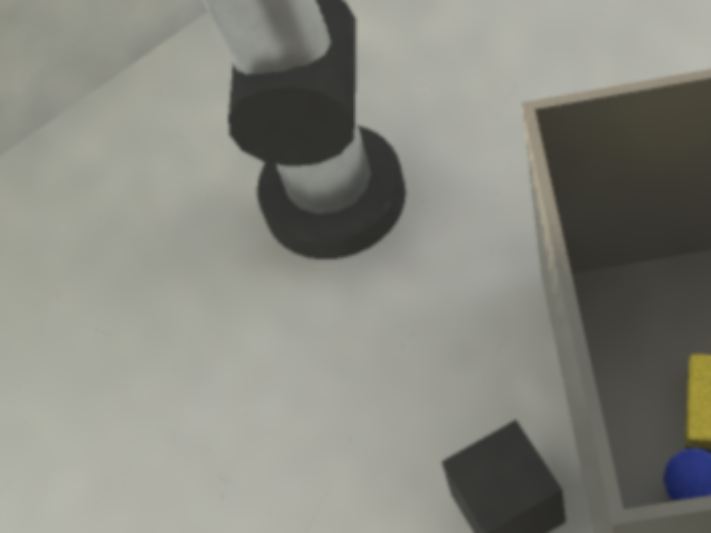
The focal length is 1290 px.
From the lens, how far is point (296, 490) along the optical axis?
98.3 centimetres

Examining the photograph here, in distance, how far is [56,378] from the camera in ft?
3.52

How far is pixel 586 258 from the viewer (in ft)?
3.35

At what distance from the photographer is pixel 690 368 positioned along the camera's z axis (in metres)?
0.95

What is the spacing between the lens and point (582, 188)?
3.083ft

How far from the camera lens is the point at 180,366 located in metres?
1.06

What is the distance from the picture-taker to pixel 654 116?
87.6 centimetres
